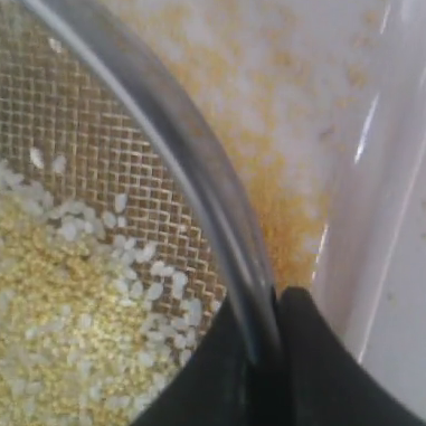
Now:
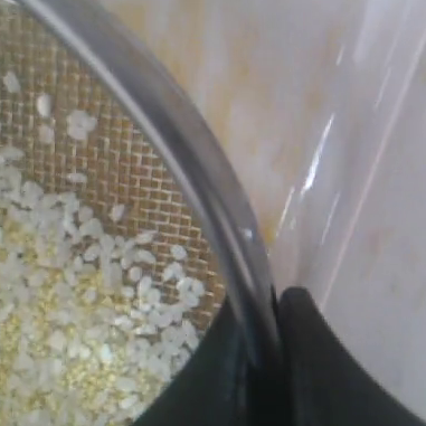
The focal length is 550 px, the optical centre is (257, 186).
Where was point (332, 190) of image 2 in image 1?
[377, 168]
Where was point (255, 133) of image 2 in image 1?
[294, 117]
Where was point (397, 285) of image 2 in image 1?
out of view
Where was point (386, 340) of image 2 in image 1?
out of view
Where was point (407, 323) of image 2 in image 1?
out of view
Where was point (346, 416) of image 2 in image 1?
on the gripper
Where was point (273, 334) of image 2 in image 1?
on the gripper
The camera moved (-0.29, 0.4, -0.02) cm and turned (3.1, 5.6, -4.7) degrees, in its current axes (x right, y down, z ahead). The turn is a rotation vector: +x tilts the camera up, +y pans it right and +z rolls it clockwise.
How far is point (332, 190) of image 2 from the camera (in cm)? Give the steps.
Match in image 1: (377, 168)
Lens distortion: small
Corrected for the turn = (377, 168) rotated by (-3.1, -5.6, 4.7) degrees = (322, 205)
Disparity in y = 205 − 190 = 15 px
Pixels from centre = 205 − 186 = 19 px
Depth = (focal length × move down − pixels from centre × move ahead) ÷ disparity = (550 × 0.4 − 19 × (-0.02)) ÷ 15 = (220 − (-0.38)) ÷ 15 = 220.38 ÷ 15 = 14.7 cm
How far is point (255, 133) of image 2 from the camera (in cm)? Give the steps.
Match in image 1: (294, 117)
Lens distortion: small
Corrected for the turn = (294, 117) rotated by (-3.1, -5.6, 4.7) degrees = (244, 148)
Disparity in y = 148 − 133 = 15 px
Pixels from centre = 148 − 186 = -38 px
Depth = (focal length × move down − pixels from centre × move ahead) ÷ disparity = (550 × 0.4 − (-38) × (-0.02)) ÷ 15 = (220 − 0.76) ÷ 15 = 219.24 ÷ 15 = 14.6 cm
